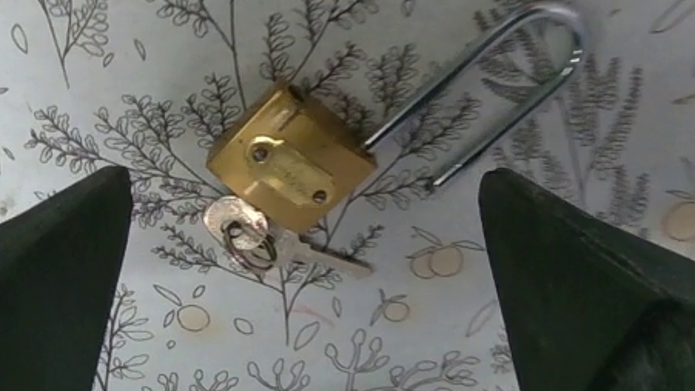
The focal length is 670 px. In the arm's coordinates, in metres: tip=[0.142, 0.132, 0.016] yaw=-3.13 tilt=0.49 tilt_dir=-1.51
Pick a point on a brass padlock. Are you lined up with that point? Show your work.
Brass padlock: pixel (290, 160)
Where the gripper would land: (305, 178)
Offset right in the image ≈ -0.003 m
Offset up in the image ≈ 0.005 m
Image right, in the arm's axes = (cos(yaw), sin(yaw)) = (cos(-3.13), sin(-3.13)) = (-1.000, -0.012)
Image up, in the arm's axes = (-sin(yaw), cos(yaw)) = (0.012, -1.000)
Move = offset right × image right + offset up × image up = -0.003 × (-1.000, -0.012) + 0.005 × (0.012, -1.000) = (0.003, -0.005) m
Goal = tip + move = (0.142, 0.132) + (0.003, -0.005) = (0.145, 0.127) m
Distance to move = √(0.003² + (-0.005)²) = 0.006 m
Lined up (within 0.02 m)? 0.006 < 0.02, so yes
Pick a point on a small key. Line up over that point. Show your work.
Small key: pixel (295, 250)
Where the gripper would land: (305, 178)
Offset right in the image ≈ -0.003 m
Offset up in the image ≈ -0.027 m
Image right, in the arm's axes = (cos(yaw), sin(yaw)) = (cos(-3.13), sin(-3.13)) = (-1.000, -0.012)
Image up, in the arm's axes = (-sin(yaw), cos(yaw)) = (0.012, -1.000)
Move = offset right × image right + offset up × image up = -0.003 × (-1.000, -0.012) + (-0.027) × (0.012, -1.000) = (0.003, 0.027) m
Goal = tip + move = (0.142, 0.132) + (0.003, 0.027) = (0.145, 0.159) m
Distance to move = √(0.003² + 0.027²) = 0.027 m
Lined up to begin with (within 0.02 m)? 0.027 ≥ 0.02, so no
